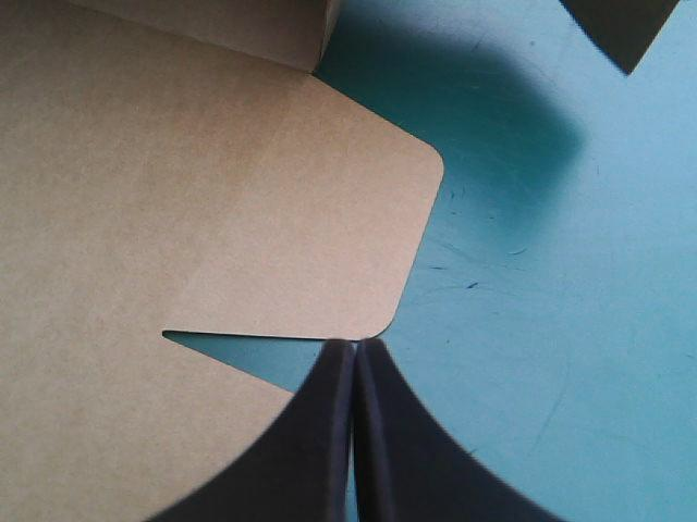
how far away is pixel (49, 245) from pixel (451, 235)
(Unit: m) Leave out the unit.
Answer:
0.200
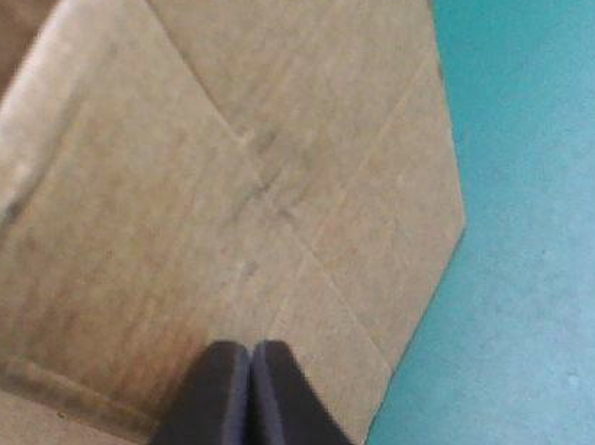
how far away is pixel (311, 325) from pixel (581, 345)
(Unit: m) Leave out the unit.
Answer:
0.104
